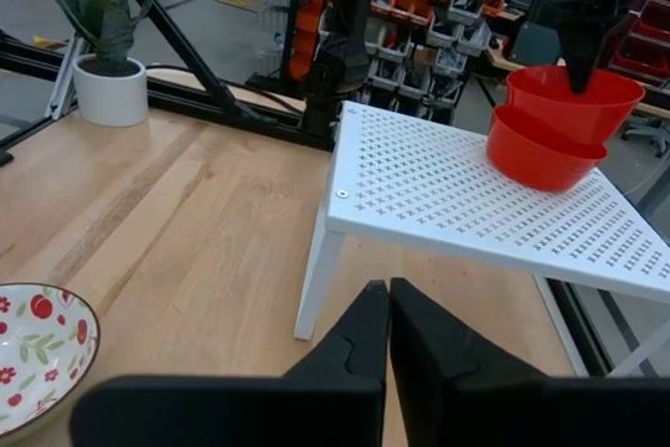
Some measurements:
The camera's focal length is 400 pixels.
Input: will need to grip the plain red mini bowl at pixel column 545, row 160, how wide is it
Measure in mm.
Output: 57mm.
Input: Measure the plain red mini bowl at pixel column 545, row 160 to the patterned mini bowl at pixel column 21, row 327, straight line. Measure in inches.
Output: 18.5in.
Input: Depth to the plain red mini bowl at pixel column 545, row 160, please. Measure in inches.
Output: 14.7in.
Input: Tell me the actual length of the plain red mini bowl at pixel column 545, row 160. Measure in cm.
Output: 10.0cm.
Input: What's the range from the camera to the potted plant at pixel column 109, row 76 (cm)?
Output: 61.7cm.
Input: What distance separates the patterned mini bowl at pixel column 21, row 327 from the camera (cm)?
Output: 31.1cm.
